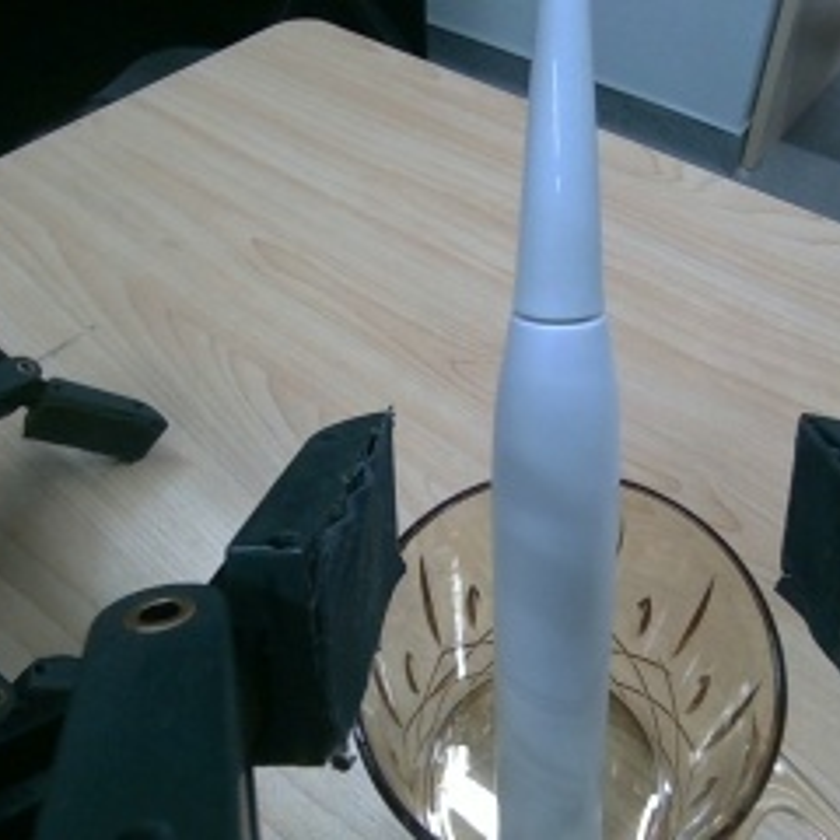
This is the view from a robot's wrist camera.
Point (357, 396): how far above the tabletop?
about 0.000 m
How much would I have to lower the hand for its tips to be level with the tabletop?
about 0.140 m
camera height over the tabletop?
about 0.232 m
